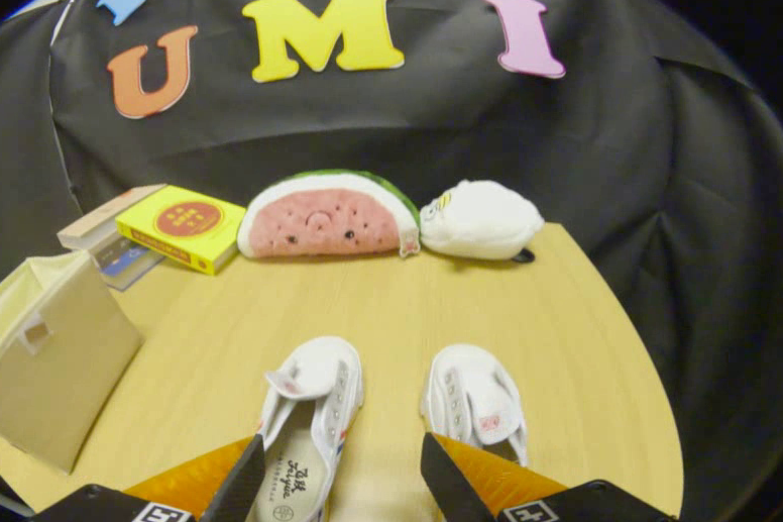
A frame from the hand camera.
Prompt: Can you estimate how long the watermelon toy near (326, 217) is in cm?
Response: 27.7

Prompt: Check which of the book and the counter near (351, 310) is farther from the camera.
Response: book

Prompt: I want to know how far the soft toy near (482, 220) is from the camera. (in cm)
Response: 44.4

